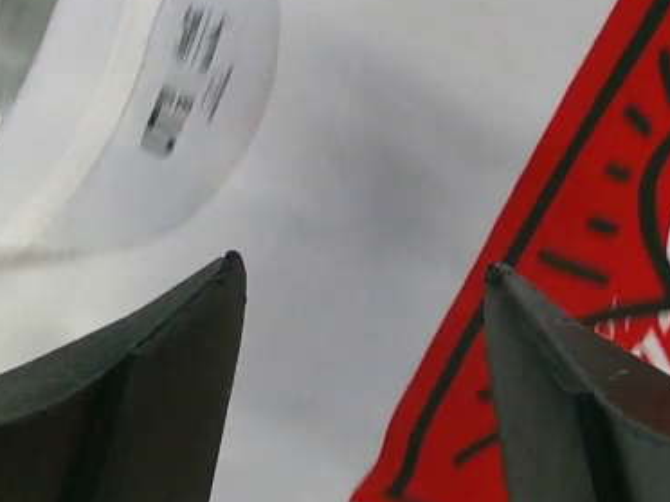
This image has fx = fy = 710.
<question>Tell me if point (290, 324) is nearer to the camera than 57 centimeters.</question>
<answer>Yep.</answer>
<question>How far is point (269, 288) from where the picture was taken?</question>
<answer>25.4 centimeters.</answer>
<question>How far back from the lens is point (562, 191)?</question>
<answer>25.9 centimeters.</answer>
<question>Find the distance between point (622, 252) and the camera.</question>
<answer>27.2 centimeters.</answer>
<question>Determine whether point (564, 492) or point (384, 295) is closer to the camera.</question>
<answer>Point (564, 492).</answer>
